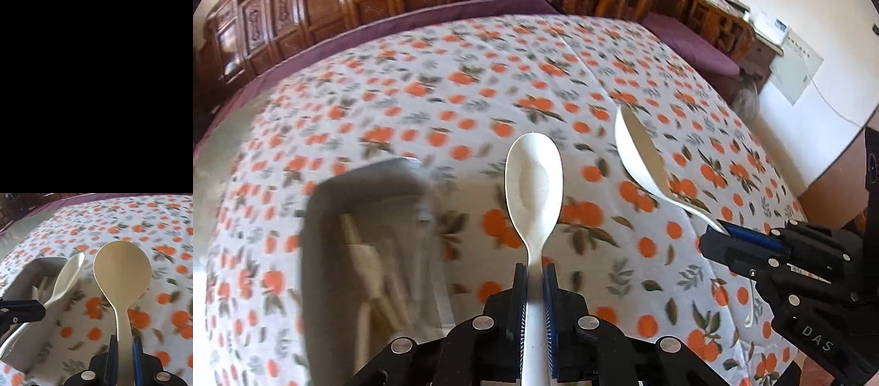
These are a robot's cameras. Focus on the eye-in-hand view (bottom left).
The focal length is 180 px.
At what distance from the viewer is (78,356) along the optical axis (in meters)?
0.235

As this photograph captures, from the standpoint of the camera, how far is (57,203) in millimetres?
1461

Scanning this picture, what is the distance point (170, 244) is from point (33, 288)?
0.946 feet

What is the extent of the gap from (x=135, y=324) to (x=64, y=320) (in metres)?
0.118

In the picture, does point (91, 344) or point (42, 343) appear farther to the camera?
point (42, 343)

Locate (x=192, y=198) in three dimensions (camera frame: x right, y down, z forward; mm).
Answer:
(309, -320, 481)

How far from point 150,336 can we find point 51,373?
0.149 m

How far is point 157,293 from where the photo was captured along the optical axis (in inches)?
10.24

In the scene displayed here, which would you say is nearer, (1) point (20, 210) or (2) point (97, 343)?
(2) point (97, 343)

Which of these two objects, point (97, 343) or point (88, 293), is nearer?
point (97, 343)

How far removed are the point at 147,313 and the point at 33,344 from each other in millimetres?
178

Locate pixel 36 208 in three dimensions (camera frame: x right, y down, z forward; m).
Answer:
(-0.700, -0.897, 1.751)

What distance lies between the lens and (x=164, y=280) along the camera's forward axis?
0.275 meters

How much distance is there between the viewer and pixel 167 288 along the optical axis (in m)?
0.260

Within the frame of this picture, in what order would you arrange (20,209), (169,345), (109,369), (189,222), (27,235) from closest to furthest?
(109,369) → (169,345) → (189,222) → (27,235) → (20,209)

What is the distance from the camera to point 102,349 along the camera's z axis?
230 millimetres

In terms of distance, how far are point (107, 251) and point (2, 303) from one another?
117mm

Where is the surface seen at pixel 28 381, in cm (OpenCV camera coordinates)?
(-11.0, 13.7, 23.1)

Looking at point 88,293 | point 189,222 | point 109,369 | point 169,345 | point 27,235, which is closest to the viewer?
point 109,369

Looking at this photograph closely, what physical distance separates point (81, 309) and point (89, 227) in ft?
1.040

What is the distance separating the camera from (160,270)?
29.3cm

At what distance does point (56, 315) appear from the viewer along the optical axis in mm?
292

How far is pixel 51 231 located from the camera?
620mm
